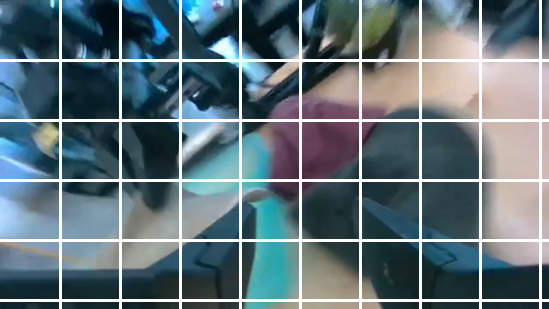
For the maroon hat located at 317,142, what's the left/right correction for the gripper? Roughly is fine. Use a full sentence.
The arm's lateral step to align the jaws with the maroon hat located at 317,142 is 0.05 m right.

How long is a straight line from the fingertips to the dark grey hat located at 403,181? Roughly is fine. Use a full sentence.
The separation between the fingertips and the dark grey hat located at 403,181 measures 0.18 m.

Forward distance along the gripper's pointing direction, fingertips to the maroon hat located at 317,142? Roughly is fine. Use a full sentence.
The along-axis distance from the fingertips to the maroon hat located at 317,142 works out to 0.27 m.

